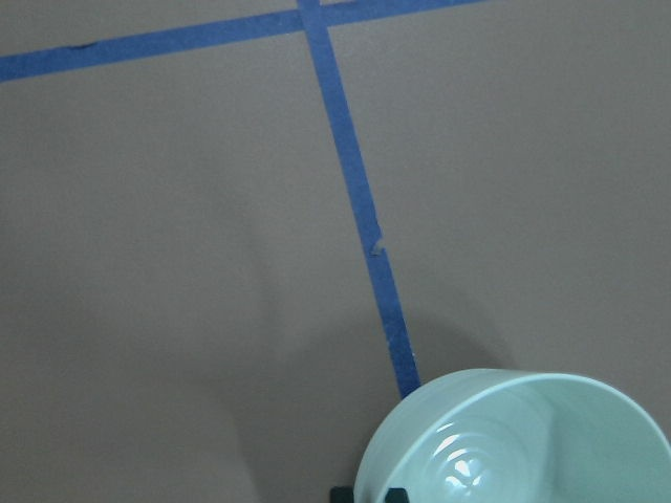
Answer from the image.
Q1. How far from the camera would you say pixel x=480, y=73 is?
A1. About 222 mm

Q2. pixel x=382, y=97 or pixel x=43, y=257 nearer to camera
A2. Pixel x=43, y=257

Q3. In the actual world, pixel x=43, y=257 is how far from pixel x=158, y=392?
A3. About 68 mm

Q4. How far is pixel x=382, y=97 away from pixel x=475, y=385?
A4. About 125 mm

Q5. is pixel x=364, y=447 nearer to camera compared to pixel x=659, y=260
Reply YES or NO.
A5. YES

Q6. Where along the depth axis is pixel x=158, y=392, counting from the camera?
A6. About 189 mm

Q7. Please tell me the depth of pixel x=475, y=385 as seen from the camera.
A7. About 182 mm

